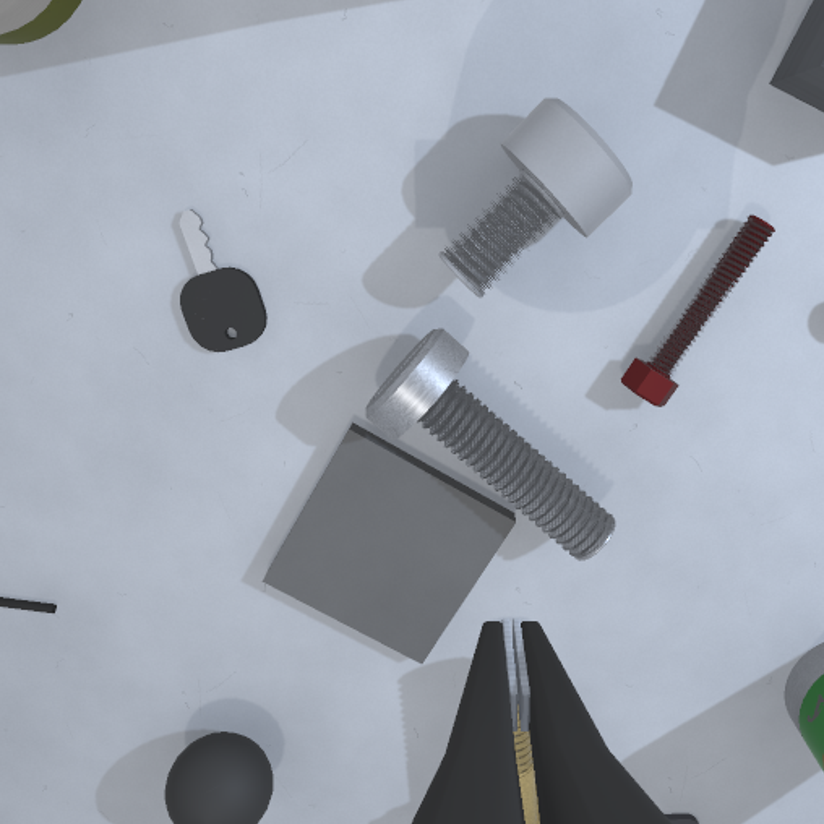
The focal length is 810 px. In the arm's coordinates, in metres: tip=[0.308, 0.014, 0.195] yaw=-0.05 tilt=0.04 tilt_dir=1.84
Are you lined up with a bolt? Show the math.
Bolt: at (487, 443)
Where the gripper would land: (492, 453)
Gap right in the image ~ -0.001 m
Gap up in the image ~ 0.003 m
Image right, in the arm's axes = (cos(yaw), sin(yaw)) = (cos(-0.05), sin(-0.05)) = (0.999, -0.050)
Image up, in the arm's axes = (-sin(yaw), cos(yaw)) = (0.050, 0.999)
Move = gap right * image right + gap up * image up = -0.001 * (0.999, -0.050) + 0.003 * (0.050, 0.999) = (-0.001, 0.003) m
New position = tip + move = (0.308, 0.014) + (-0.001, 0.003) = (0.307, 0.017) m
Distance to move = sqrt((-0.001)**2 + 0.003**2) = 0.003 m
Lined up (within 0.02 m)? 0.003 < 0.02, so yes
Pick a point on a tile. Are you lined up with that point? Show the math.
Tile: at (388, 545)
Where the gripper would land: (492, 453)
Gap right in the image ~ -0.036 m
Gap up in the image ~ -0.041 m
Image right, in the arm's axes = (cos(yaw), sin(yaw)) = (cos(-0.05), sin(-0.05)) = (0.999, -0.050)
Image up, in the arm's axes = (-sin(yaw), cos(yaw)) = (0.050, 0.999)
Move = gap right * image right + gap up * image up = -0.036 * (0.999, -0.050) + (-0.041) * (0.050, 0.999) = (-0.038, -0.039) m
New position = tip + move = (0.308, 0.014) + (-0.038, -0.039) = (0.270, -0.025) m
Distance to move = sqrt((-0.038)**2 + (-0.039)**2) = 0.054 m
Lined up (within 0.02 m)? 0.054 >= 0.02, so no
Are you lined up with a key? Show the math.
Key: at (218, 296)
Where the gripper would land: (492, 453)
Gap right in the image ~ -0.090 m
Gap up in the image ~ 0.048 m
Image right, in the arm's axes = (cos(yaw), sin(yaw)) = (cos(-0.05), sin(-0.05)) = (0.999, -0.050)
Image up, in the arm's axes = (-sin(yaw), cos(yaw)) = (0.050, 0.999)
Move = gap right * image right + gap up * image up = -0.090 * (0.999, -0.050) + 0.048 * (0.050, 0.999) = (-0.088, 0.052) m
New position = tip + move = (0.308, 0.014) + (-0.088, 0.052) = (0.220, 0.066) m
Distance to move = sqrt((-0.088)**2 + 0.052**2) = 0.102 m
Lined up (within 0.02 m)? 0.102 >= 0.02, so no
